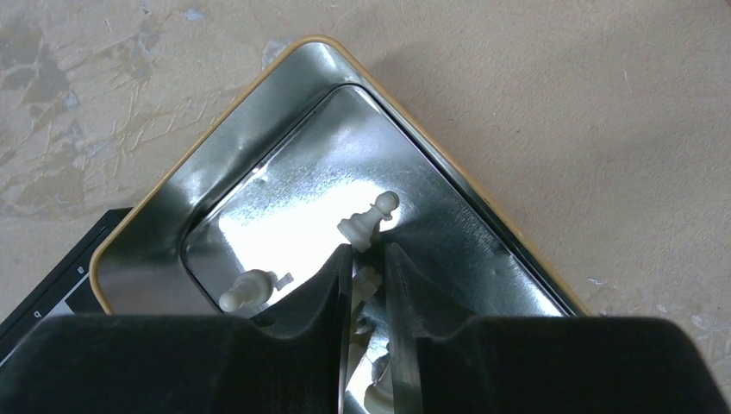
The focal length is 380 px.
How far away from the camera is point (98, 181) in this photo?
0.588 ft

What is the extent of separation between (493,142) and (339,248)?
74 mm

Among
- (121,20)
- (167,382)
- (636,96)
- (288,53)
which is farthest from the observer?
(121,20)

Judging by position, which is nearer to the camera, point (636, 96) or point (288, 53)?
point (288, 53)

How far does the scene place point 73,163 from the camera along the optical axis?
0.181 m

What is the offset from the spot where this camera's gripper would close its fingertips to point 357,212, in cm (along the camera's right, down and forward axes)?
(-0.5, -1.5, 0.6)

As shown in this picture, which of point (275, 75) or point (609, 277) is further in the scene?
point (609, 277)

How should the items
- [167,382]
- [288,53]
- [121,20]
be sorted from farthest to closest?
1. [121,20]
2. [288,53]
3. [167,382]

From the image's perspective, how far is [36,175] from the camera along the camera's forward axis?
0.608 ft

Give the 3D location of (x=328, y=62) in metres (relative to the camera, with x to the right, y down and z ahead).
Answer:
(-0.015, -0.049, 0.122)

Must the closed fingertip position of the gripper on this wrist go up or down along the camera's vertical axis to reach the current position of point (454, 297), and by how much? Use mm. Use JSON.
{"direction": "down", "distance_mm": 18}

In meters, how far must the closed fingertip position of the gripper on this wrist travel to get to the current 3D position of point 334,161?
0.040

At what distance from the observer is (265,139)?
0.146m

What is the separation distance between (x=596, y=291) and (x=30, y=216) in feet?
0.868

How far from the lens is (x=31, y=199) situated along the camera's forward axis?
18.6 centimetres

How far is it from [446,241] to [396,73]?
7.1 centimetres

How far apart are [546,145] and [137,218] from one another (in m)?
0.150

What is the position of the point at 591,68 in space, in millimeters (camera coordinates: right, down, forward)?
(83, -55, 141)

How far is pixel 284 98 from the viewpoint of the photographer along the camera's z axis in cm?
12.9

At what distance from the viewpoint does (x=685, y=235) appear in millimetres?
138

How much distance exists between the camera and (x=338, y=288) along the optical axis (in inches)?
3.88

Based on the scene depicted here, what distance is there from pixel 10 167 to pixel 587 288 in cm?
27.5

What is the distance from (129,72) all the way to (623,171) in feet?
0.716

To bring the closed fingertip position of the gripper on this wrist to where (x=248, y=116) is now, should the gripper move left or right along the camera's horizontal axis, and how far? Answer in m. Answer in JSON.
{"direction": "left", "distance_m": 0.039}

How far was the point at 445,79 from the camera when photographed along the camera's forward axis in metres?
0.150

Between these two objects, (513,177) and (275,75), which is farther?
(513,177)

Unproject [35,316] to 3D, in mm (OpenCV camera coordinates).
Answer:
(-153, 47, 168)
